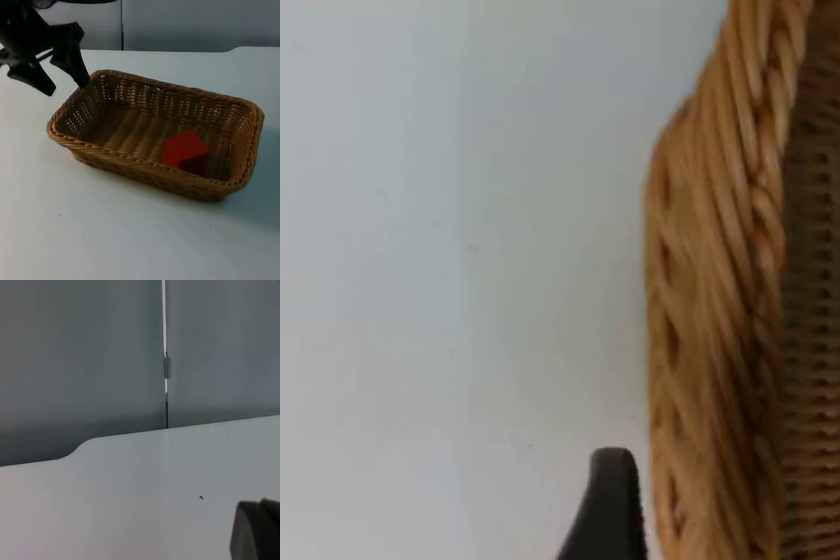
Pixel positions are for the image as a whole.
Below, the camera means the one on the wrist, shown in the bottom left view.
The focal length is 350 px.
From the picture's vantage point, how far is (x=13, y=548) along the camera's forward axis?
48.2 centimetres

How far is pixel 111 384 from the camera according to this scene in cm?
51.7

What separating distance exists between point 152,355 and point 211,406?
148 mm

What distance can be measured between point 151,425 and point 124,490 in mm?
136

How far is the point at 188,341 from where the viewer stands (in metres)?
0.459

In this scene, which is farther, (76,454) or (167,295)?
(76,454)

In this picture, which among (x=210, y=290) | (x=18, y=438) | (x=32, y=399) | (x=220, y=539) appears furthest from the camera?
(x=18, y=438)

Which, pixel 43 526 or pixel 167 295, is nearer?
pixel 167 295

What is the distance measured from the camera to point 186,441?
550 millimetres

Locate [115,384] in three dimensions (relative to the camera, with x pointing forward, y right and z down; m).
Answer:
(0.517, -0.036, -0.051)

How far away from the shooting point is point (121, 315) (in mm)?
423

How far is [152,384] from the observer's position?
20.48 inches

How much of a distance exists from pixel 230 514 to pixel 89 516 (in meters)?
0.193

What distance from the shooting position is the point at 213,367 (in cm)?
49.8

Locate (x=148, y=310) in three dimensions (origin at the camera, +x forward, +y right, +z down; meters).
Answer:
(0.419, 0.010, -0.127)

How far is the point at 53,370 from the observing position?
48.9 centimetres

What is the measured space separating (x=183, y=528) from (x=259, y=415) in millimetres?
234
